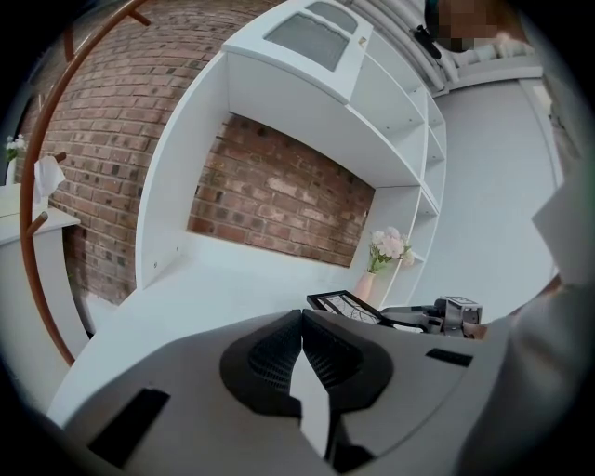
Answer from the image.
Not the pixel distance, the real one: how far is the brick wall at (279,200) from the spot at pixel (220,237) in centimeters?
Roughly 27.3 cm
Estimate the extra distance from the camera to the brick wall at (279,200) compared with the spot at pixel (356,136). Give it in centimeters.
Roughly 21.8 cm
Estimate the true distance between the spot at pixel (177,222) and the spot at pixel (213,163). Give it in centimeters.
Roughly 26.4 cm
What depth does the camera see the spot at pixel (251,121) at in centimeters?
Roughly 43.8 cm
